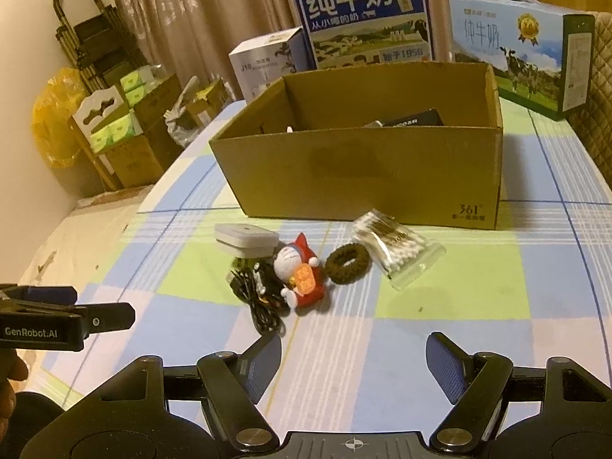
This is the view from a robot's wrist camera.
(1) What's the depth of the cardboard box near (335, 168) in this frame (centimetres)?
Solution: 35 centimetres.
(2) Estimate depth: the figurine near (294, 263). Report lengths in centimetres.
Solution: 33 centimetres.
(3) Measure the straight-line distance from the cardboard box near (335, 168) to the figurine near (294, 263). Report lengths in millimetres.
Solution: 110 millimetres.
